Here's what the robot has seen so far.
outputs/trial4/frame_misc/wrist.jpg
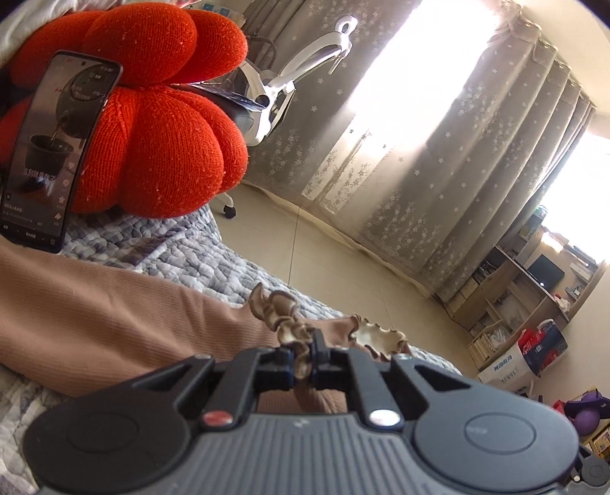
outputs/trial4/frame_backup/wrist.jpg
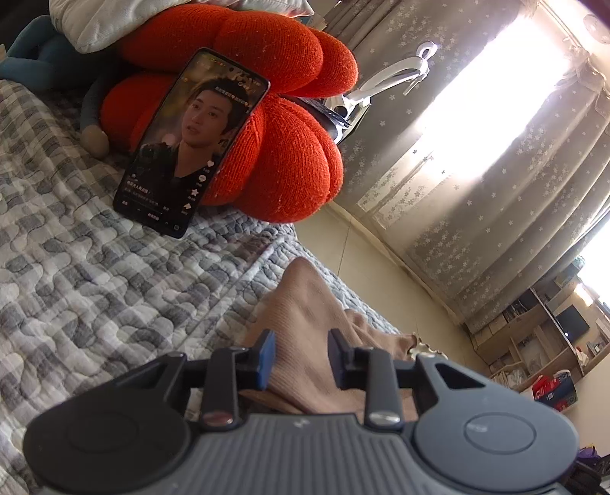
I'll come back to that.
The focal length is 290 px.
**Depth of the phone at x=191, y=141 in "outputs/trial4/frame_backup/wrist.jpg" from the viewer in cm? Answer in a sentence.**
It's 21.3cm away.

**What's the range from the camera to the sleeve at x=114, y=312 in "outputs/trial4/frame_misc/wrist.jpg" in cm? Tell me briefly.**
Roughly 15.2cm.

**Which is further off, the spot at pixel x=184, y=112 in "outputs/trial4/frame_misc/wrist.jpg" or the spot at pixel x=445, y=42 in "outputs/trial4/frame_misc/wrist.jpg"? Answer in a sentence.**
That would be the spot at pixel x=445, y=42 in "outputs/trial4/frame_misc/wrist.jpg".

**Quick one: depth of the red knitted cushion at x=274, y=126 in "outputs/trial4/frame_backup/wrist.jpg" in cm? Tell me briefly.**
Somewhere near 28.0cm.

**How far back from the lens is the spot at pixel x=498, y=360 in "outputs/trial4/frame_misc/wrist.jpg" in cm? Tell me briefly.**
Maybe 144.0cm.

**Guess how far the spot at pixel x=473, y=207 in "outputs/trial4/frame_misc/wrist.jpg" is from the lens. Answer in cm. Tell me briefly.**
About 185.5cm from the camera.

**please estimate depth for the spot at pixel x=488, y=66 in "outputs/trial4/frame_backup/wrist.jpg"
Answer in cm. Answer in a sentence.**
I'd estimate 120.2cm.

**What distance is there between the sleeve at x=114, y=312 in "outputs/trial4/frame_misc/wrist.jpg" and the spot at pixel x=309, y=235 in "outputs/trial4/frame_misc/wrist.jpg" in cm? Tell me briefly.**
~159.9cm

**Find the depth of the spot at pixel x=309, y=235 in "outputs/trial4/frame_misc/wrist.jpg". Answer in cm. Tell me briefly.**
Roughly 172.5cm from the viewpoint.

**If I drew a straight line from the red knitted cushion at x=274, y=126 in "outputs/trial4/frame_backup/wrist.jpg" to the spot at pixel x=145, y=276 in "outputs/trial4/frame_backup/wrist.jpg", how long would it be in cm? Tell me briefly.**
~20.2cm

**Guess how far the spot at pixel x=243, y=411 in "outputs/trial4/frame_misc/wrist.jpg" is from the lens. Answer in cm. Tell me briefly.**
Looks like 6.5cm.

